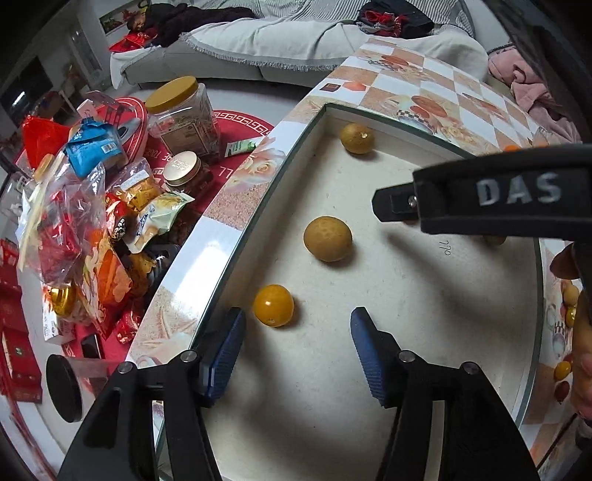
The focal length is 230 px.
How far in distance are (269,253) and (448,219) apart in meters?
0.109

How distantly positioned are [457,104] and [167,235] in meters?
0.485

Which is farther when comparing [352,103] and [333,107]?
[352,103]

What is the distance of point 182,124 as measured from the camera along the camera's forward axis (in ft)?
1.065

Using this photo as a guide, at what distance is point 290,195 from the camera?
0.154 metres

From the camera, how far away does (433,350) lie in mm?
115

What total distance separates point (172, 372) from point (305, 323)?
79mm

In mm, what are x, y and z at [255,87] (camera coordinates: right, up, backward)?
(-268, 1037, -1136)

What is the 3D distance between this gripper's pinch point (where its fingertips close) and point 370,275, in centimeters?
5.0

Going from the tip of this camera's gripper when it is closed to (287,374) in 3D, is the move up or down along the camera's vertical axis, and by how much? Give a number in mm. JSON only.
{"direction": "down", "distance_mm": 34}

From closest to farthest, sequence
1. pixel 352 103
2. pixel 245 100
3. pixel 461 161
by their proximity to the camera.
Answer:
1. pixel 461 161
2. pixel 352 103
3. pixel 245 100

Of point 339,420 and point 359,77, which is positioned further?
point 359,77

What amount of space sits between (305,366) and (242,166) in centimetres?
16.1

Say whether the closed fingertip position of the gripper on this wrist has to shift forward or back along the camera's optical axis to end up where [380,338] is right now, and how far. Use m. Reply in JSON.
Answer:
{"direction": "back", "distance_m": 0.042}

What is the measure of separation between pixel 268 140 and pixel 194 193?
9.64 inches

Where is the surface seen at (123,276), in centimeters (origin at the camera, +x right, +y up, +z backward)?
(-22.1, -3.0, -22.6)

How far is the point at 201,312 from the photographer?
0.444 ft

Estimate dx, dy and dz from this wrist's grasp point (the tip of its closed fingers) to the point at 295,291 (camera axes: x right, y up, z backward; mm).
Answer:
(-2, 12, -4)

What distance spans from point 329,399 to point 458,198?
0.117 meters

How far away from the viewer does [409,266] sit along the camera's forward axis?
137 mm

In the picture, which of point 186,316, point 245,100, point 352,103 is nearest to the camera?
point 186,316

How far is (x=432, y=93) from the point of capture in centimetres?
23.4

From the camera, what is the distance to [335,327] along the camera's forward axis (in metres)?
0.125

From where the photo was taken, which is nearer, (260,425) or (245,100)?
(260,425)

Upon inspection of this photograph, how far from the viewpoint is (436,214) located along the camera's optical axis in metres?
0.053

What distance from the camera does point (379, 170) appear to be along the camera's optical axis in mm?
168

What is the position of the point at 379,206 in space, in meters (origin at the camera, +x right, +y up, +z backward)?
(0.044, 0.025, -0.117)
